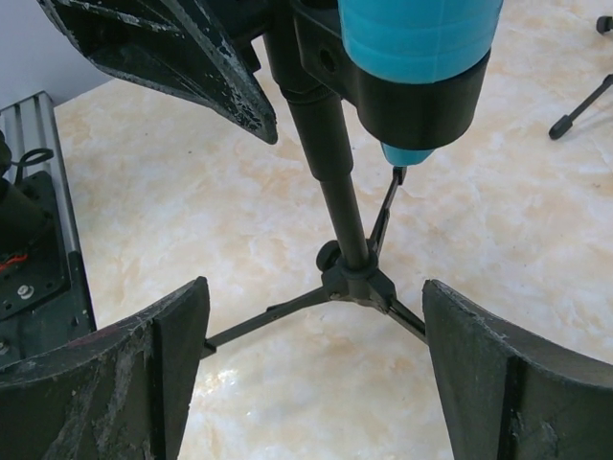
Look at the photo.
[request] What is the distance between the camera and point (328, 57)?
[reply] 10.8 centimeters.
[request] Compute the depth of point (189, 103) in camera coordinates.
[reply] 55.4 centimeters.
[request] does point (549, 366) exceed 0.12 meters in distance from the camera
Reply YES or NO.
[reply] NO.
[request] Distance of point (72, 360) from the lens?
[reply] 8.1 centimeters.
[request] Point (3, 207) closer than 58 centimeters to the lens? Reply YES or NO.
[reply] YES.
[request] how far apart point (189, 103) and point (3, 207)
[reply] 24.6 centimeters.
